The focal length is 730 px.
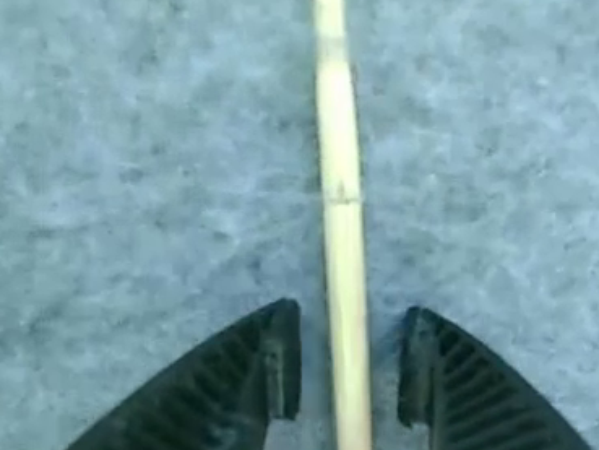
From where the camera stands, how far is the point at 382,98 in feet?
0.351

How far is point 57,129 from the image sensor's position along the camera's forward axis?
0.112 meters

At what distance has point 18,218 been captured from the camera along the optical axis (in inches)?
4.60

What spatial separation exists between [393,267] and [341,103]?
0.028 meters

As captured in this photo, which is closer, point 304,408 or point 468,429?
point 468,429

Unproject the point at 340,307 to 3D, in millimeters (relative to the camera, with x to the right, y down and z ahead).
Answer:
(6, 13, 114)

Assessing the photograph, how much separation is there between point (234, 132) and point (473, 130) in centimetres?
3.6

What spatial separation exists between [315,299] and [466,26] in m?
0.048

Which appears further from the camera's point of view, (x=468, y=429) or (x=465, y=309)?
(x=465, y=309)

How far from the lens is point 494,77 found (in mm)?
105

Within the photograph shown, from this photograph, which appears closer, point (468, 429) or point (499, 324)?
point (468, 429)

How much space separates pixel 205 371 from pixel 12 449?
0.047 m

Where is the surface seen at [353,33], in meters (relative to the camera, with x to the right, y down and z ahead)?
(0.008, -0.028, 0.104)

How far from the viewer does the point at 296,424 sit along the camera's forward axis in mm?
125

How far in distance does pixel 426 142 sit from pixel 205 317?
0.045 meters

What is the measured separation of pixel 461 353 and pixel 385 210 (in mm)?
24

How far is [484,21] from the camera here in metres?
0.103

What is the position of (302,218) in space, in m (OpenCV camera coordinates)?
(0.001, -0.001, 0.114)

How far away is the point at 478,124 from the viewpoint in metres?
0.107

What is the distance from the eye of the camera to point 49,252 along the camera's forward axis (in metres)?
0.118

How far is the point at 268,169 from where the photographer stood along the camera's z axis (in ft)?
0.366
